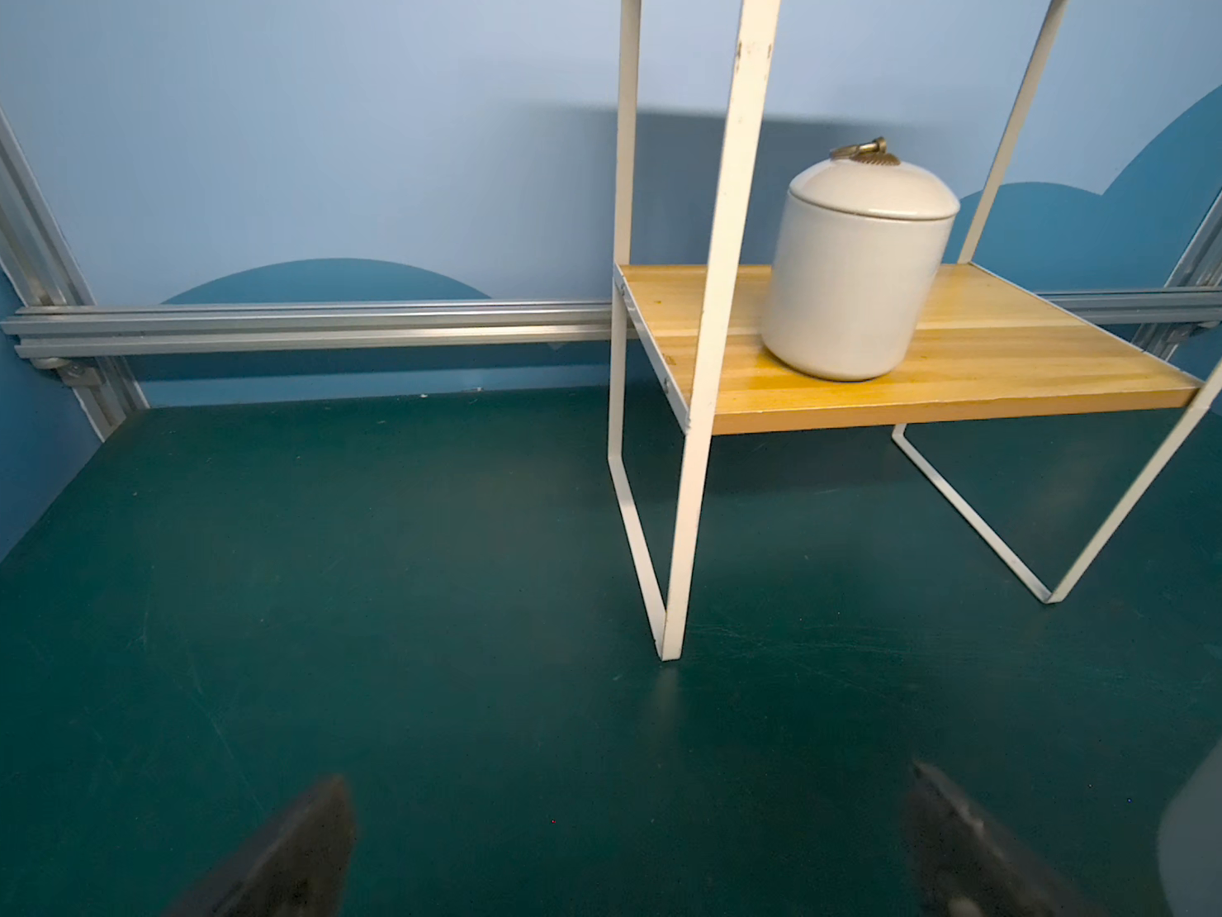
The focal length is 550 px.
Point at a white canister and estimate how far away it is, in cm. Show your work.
Location: (869, 209)
Edge pixels: (779, 233), (930, 285)
Apparent size = √((930 - 779)² + (285 - 233)²) = 160 px
Actual size ≈ 7.0 cm
Depth = focal length · actual size / apparent size = 550 · 7.0 / 160 = 24.1 cm
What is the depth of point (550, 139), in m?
0.478
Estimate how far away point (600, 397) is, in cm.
54.7
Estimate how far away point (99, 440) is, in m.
0.496
